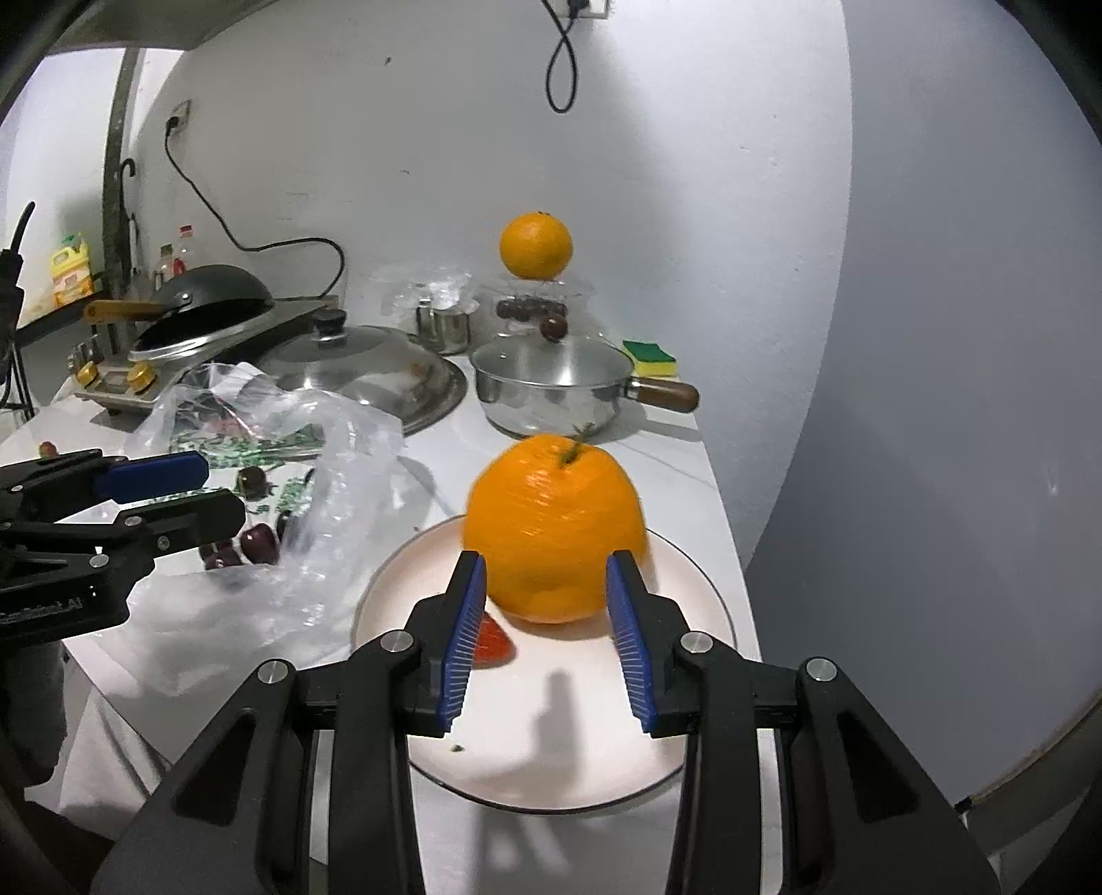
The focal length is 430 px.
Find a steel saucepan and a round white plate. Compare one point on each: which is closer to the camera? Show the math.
Steel saucepan: at (560, 390), depth ≈ 36.3 cm
Round white plate: at (545, 734), depth ≈ 16.0 cm
Depths: 16.0 < 36.3
Closer to the camera: round white plate
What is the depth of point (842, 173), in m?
0.451
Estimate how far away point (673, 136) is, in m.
0.494
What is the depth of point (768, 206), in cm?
51.7
